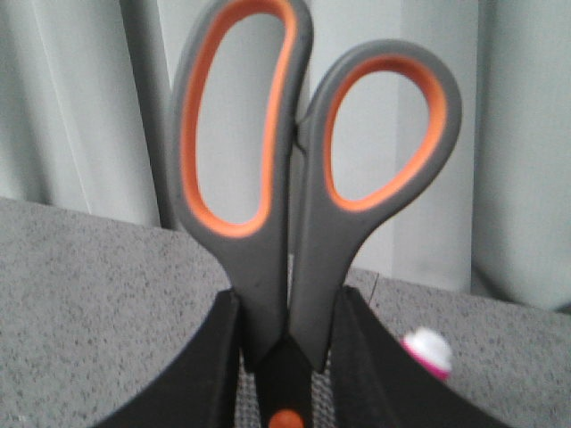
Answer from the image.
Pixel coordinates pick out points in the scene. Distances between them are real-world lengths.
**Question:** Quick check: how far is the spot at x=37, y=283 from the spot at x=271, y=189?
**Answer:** 30.0 centimetres

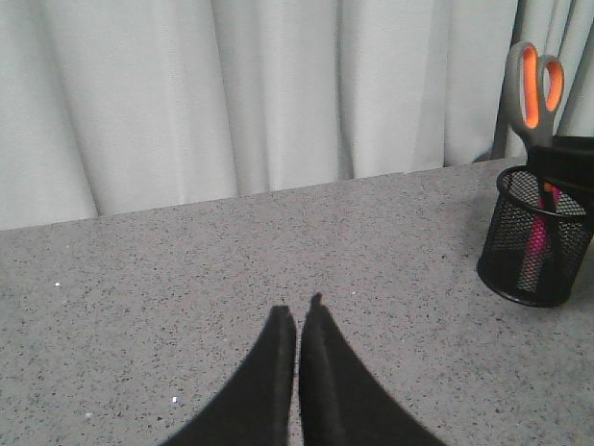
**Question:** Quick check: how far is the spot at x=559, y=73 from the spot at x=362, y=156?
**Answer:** 27.3 centimetres

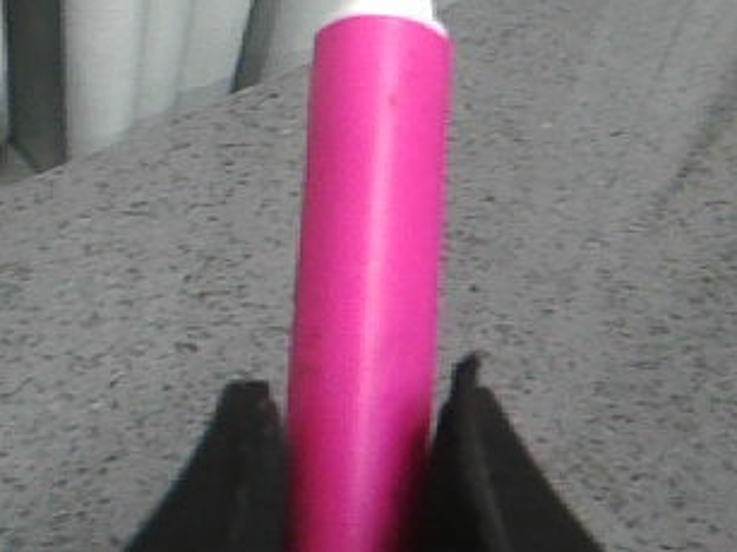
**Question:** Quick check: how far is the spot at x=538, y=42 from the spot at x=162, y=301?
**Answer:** 23.2 centimetres

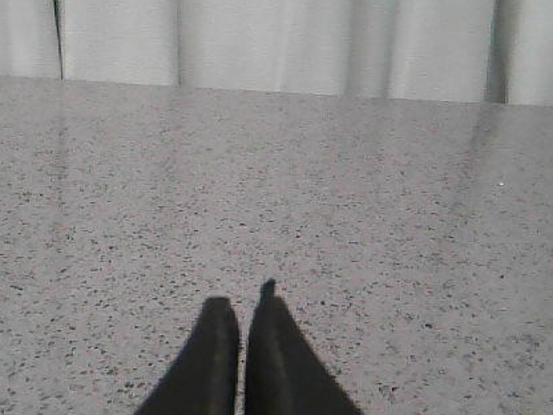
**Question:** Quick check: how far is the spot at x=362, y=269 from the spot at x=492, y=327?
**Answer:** 6.5 centimetres

